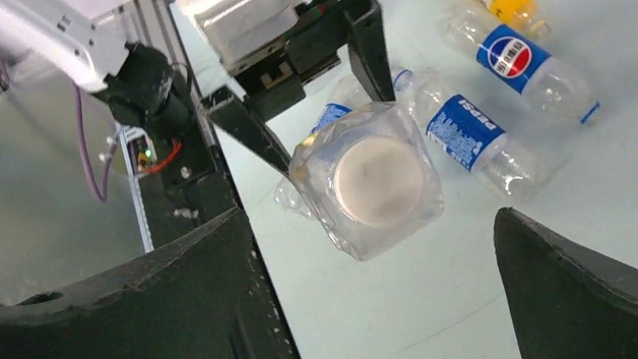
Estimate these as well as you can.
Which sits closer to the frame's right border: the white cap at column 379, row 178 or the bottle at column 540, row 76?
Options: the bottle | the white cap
the bottle
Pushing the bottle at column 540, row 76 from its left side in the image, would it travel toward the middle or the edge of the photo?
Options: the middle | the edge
the edge
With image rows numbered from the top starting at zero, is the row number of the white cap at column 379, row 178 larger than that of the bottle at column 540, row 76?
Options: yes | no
yes
